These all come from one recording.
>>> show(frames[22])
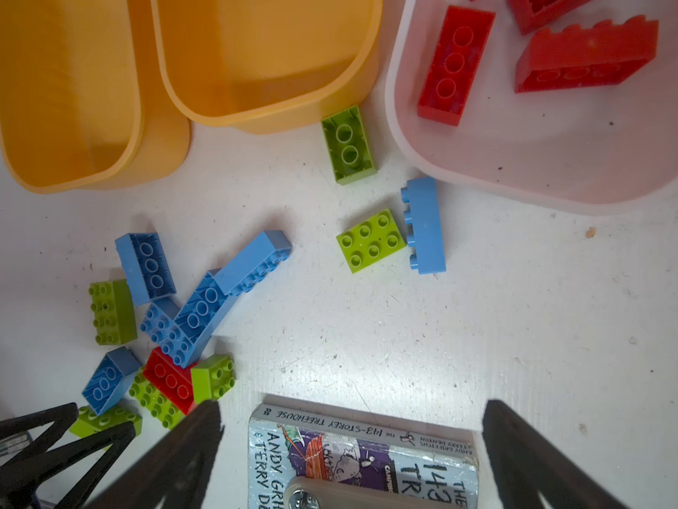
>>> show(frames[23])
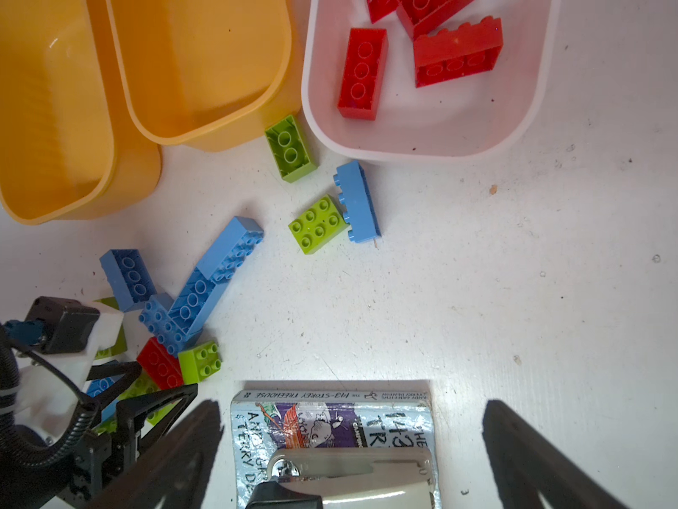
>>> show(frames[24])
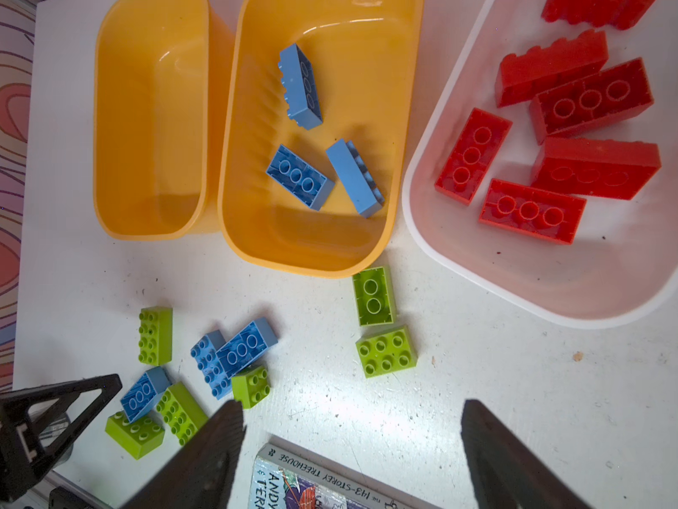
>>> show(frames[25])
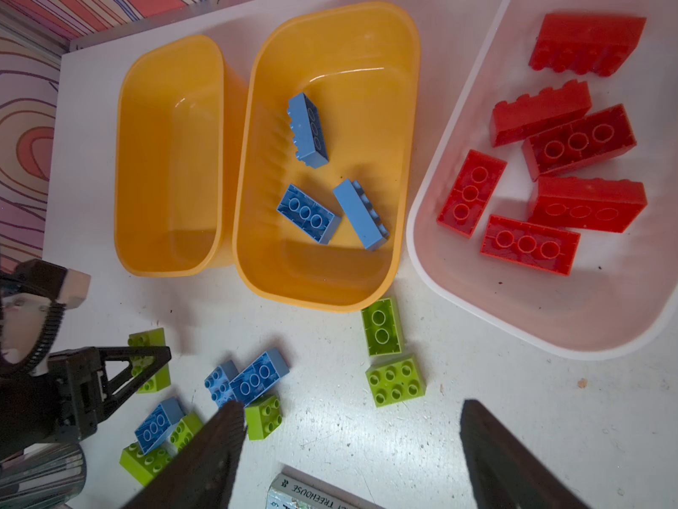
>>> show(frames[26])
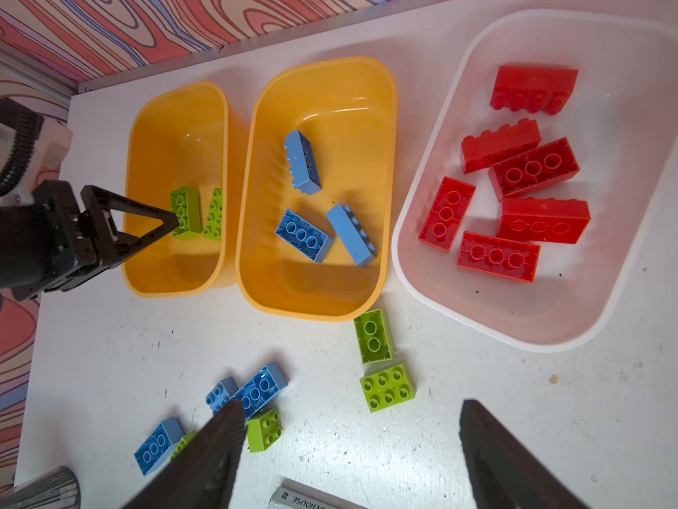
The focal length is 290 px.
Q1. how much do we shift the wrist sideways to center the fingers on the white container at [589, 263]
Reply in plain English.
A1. Roughly 211 mm to the right for the white container at [589, 263].

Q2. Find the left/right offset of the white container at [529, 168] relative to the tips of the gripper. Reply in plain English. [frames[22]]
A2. Maybe 135 mm to the right.

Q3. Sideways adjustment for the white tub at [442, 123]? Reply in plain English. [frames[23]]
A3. About 86 mm to the right.

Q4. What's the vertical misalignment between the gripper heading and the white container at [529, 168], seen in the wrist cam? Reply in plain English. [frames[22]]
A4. You need 46 mm up.

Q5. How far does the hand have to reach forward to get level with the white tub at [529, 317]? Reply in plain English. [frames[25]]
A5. 130 mm ahead.

